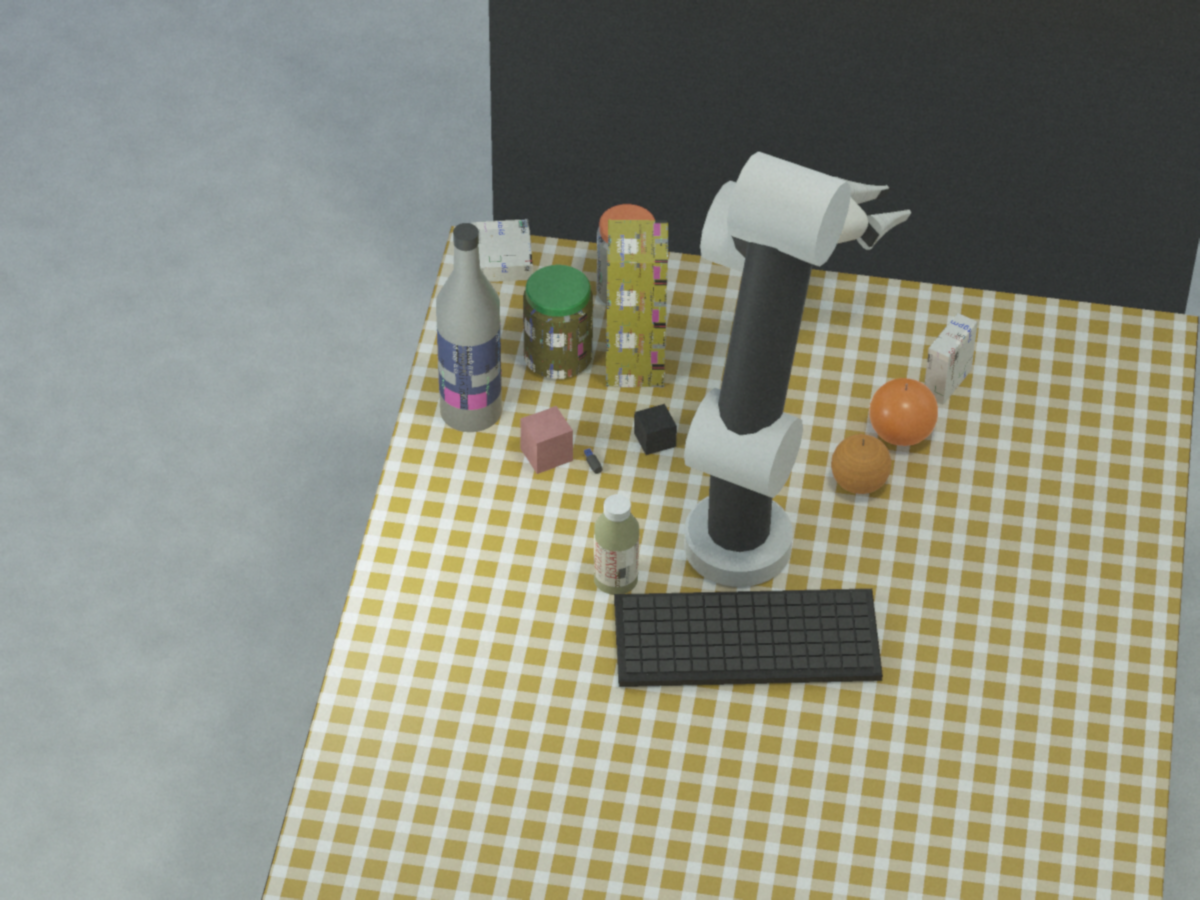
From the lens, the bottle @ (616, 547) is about 3.86 meters away.
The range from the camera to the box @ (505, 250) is 4.27 meters.
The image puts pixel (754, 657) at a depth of 3.84 meters.
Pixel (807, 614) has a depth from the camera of 3.88 meters.
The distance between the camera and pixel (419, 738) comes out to 3.78 meters.
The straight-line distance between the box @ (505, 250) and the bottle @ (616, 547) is 0.57 meters.
